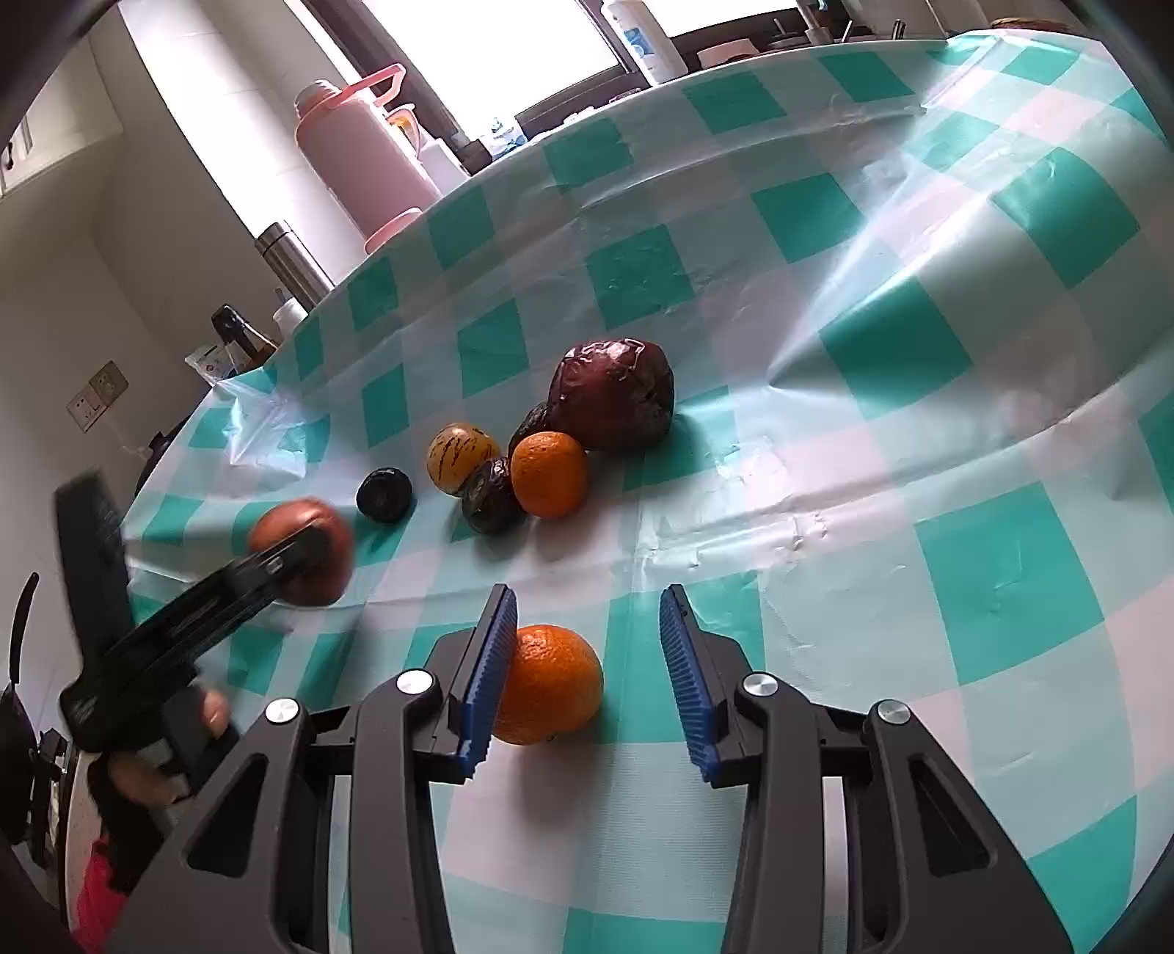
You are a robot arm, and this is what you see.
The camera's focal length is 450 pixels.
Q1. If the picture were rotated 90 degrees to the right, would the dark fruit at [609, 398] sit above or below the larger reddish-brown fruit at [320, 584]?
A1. below

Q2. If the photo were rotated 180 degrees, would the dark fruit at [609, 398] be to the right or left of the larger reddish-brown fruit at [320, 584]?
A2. left

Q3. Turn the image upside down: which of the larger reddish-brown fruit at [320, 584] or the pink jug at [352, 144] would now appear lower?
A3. the pink jug

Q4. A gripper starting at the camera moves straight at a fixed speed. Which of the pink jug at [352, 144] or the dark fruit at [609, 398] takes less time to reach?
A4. the dark fruit

